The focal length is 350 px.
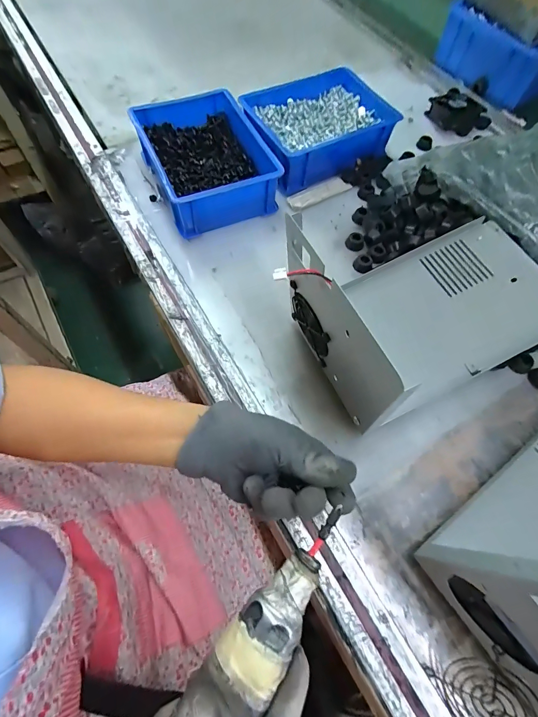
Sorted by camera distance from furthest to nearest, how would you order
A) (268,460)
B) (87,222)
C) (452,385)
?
1. (87,222)
2. (452,385)
3. (268,460)

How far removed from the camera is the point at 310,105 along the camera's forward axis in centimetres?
53.9

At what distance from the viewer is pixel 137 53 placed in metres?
0.847

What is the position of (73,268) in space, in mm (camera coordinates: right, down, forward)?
(-724, -335, 1301)

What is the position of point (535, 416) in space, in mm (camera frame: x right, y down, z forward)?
(286, 62, 376)

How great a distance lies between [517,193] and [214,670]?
1.778ft

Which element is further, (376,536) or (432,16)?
(432,16)

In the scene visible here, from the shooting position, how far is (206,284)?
1.438ft

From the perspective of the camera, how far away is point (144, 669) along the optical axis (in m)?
0.300

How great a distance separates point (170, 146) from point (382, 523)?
1.747ft

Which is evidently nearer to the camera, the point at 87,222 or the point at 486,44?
the point at 486,44

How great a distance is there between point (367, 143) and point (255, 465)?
18.86 inches

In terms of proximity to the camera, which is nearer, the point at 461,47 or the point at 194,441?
the point at 194,441

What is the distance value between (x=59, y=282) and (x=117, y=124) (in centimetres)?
96.8

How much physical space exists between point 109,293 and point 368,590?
1.366 metres

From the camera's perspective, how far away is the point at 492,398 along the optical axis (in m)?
0.380

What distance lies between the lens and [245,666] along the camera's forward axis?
0.200 metres

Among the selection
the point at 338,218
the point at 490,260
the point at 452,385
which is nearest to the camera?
the point at 452,385

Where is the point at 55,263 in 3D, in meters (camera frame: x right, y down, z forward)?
(-0.779, -0.346, 1.281)

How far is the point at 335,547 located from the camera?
12.37 inches

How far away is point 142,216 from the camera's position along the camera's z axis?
47.2cm

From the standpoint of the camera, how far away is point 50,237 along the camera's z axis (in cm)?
123.3

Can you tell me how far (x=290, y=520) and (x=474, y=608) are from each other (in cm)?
15.2
